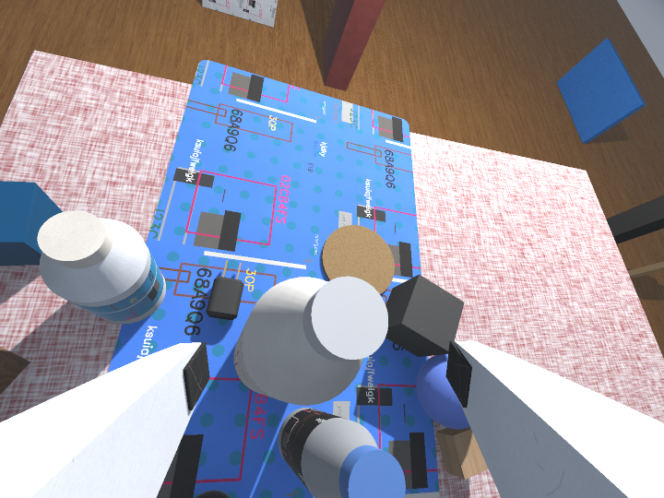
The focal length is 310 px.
In camera coordinates, the bottle at (329, 329) has a depth of one hundred nine millimetres.
Between the spot at (349, 47) and the ball at (439, 394), the one that lies farther from the camera is the spot at (349, 47).
For the charger at (225, 297) versus the coaster at (359, 256), the deeper object is the coaster.
The block at (422, 317) lies at roughly two hundred ninety-five millimetres from the camera.
From the viewpoint, the spot at (356, 5) is farther than the spot at (374, 368) by approximately one thousand seventy-five millimetres.
From where the picture was taken, the spot at (158, 209) is about three hundred ten millimetres away.
The real-world distance between the block at (422, 317) and the spot at (349, 47) is approximately one thousand six hundred seventy-three millimetres.
